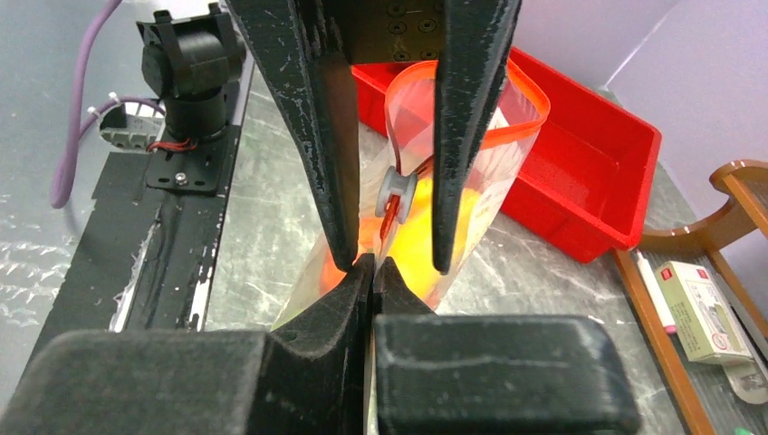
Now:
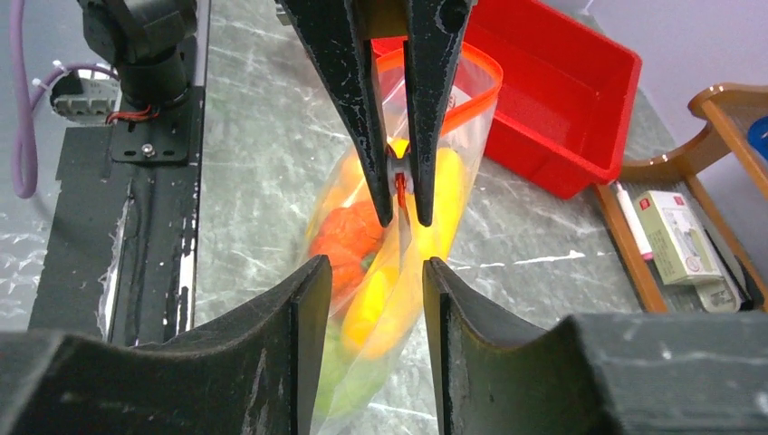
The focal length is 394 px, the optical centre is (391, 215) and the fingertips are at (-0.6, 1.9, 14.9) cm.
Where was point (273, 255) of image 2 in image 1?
[286, 291]
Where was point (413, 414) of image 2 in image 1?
out of view
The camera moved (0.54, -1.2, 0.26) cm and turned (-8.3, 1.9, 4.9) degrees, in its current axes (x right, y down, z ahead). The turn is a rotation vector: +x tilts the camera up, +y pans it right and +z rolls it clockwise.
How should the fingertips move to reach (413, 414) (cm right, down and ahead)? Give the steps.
In image 1: out of view, so can't triangulate
Depth: about 34.2 cm
Right of the camera: about 2.0 cm
Down from the camera: about 17.4 cm
Offset = (right, down, depth) - fingertips = (2.0, 17.4, 34.2) - (-0.6, 1.9, 14.9) = (2.6, 15.5, 19.3) cm
Between the fingers? no
